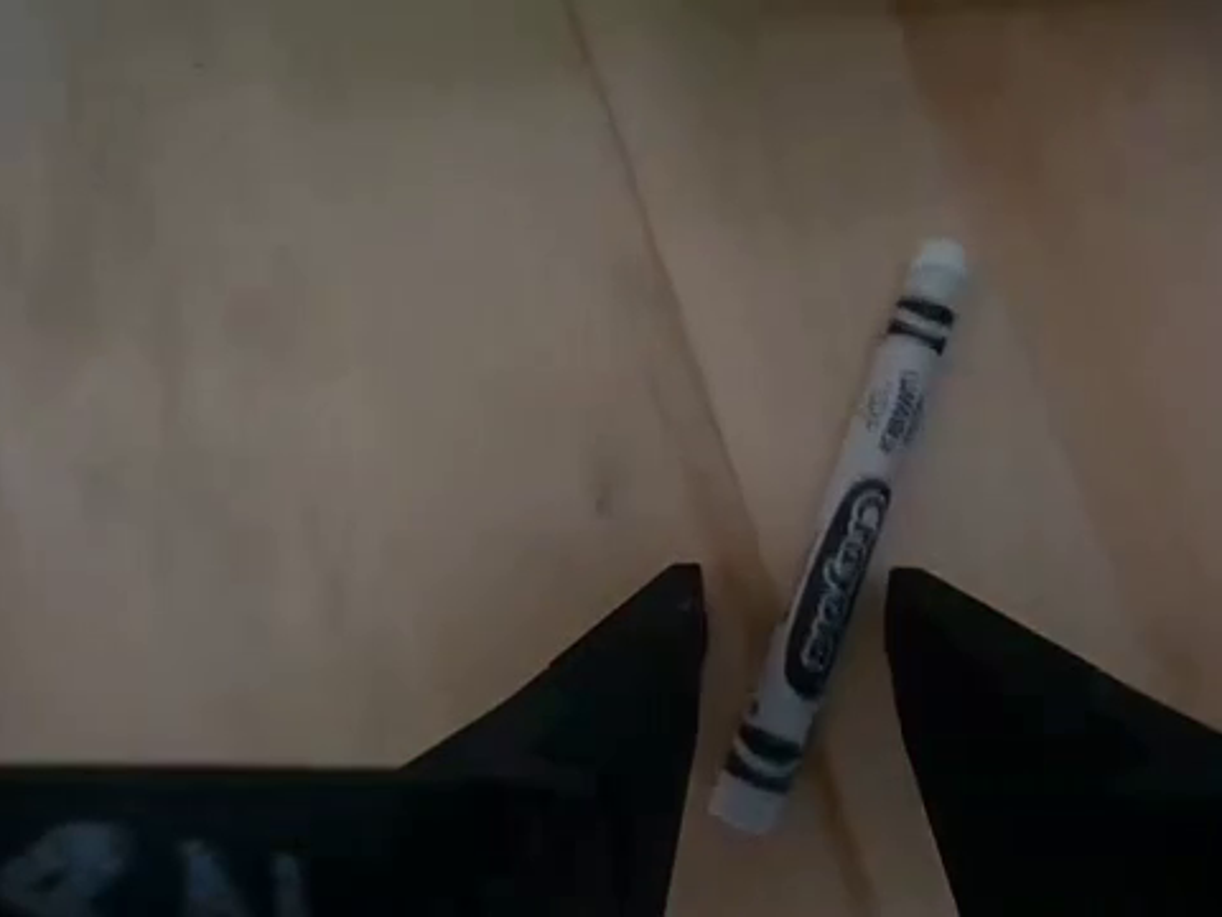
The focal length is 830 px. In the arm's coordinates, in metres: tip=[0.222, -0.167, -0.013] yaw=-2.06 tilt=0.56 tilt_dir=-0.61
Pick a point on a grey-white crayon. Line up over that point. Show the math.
Grey-white crayon: pixel (864, 520)
Where the gripper would land: (799, 610)
Gap right in the image ~ 0.006 m
Gap up in the image ~ 0.011 m
Image right, in the arm's axes = (cos(yaw), sin(yaw)) = (cos(-2.06), sin(-2.06)) = (-0.470, -0.883)
Image up, in the arm's axes = (-sin(yaw), cos(yaw)) = (0.883, -0.470)
Move = gap right * image right + gap up * image up = 0.006 * (-0.470, -0.883) + 0.011 * (0.883, -0.470) = (0.007, -0.010) m
New position = tip + move = (0.222, -0.167) + (0.007, -0.010) = (0.229, -0.177) m
Distance to move = sqrt(0.007**2 + (-0.010)**2) = 0.012 m
Lined up already (within 0.02 m)? 0.012 < 0.02, so yes
